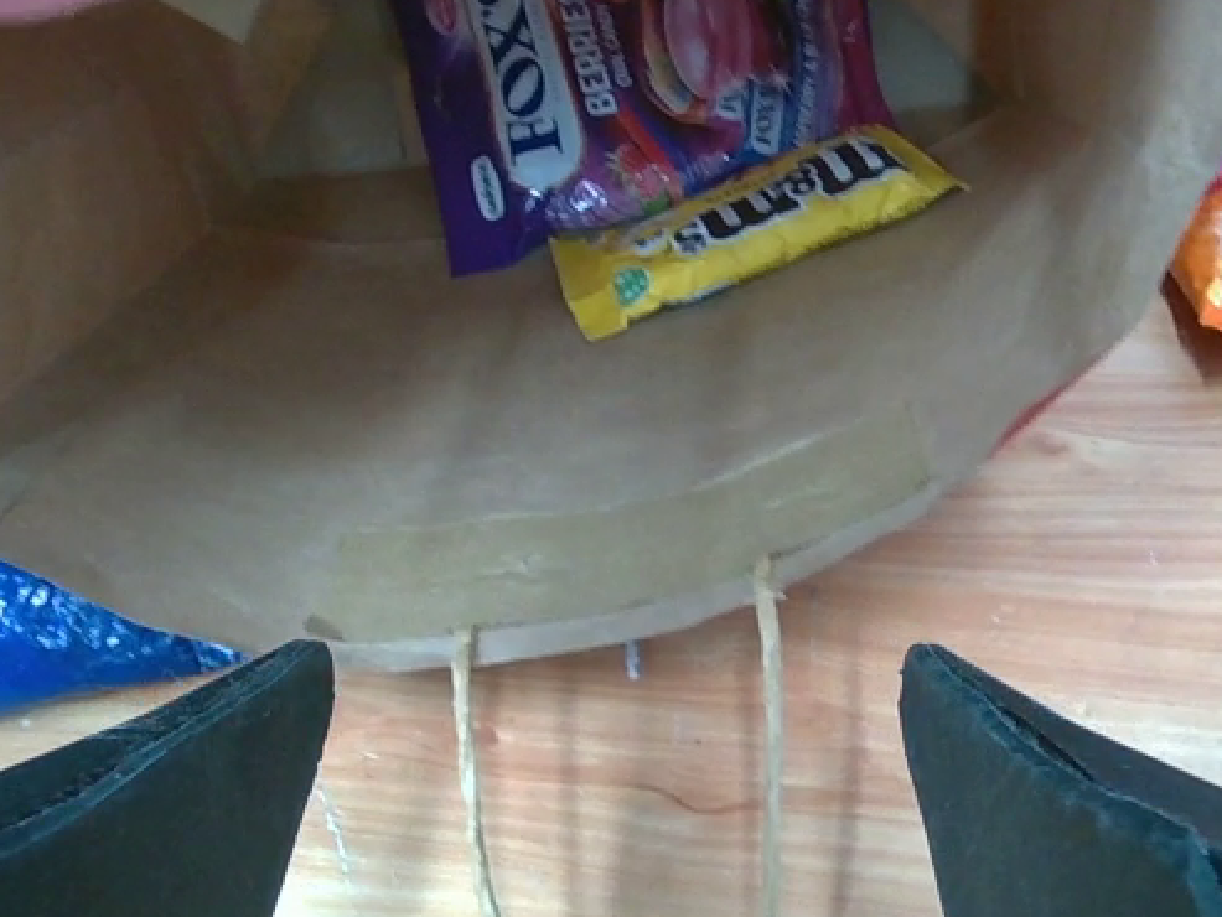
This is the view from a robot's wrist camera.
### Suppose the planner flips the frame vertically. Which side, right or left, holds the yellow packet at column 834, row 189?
right

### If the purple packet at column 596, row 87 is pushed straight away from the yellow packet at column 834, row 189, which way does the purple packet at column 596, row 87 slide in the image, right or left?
left

